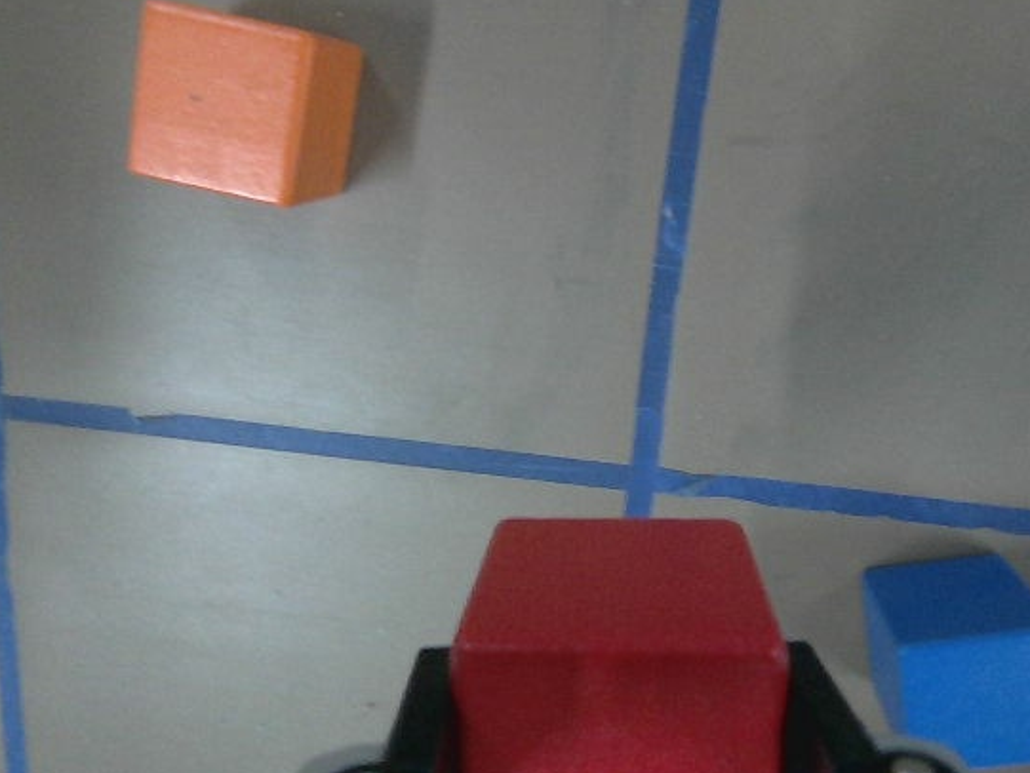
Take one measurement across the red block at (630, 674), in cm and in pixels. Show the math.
Real size ≈ 5.0 cm
Edge pixels: (454, 674), (787, 674)
Apparent size = 787 − 454 = 333 px
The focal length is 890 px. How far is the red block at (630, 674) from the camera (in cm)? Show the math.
Distance from the camera = focal length × real size ÷ apparent size = 890 × 5.0 ÷ 333 = 13.4 cm
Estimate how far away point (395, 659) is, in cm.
34.8
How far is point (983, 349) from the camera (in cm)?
29.7
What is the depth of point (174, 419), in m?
0.33
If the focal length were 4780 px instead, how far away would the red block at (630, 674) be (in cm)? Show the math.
Distance from the camera = focal length × real size ÷ apparent size = 4780 × 5.0 ÷ 333 = 71.8 cm
